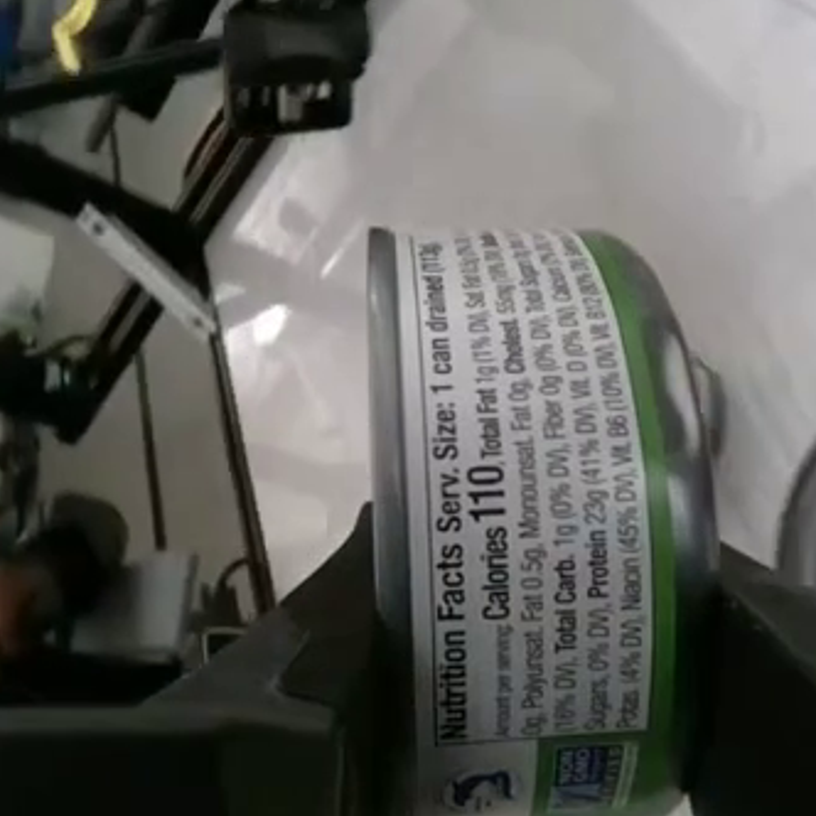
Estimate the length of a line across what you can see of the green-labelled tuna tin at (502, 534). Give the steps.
True size ~ 3.4 cm
Endpoints: (378, 538), (714, 528)
Size in the image = sqrt((714 - 378)**2 + (538 - 528)**2) = 336 px
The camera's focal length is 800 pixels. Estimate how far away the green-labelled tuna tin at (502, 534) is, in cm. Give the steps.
Distance = focal length * true size / size in the image = 800 * 3.4 / 336 = 8.1 cm
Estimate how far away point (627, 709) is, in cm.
8.0
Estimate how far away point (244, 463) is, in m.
0.576
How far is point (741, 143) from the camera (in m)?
0.335
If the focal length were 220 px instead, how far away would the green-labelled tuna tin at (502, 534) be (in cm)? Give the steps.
Distance = focal length * true size / size in the image = 220 * 3.4 / 336 = 2.2 cm
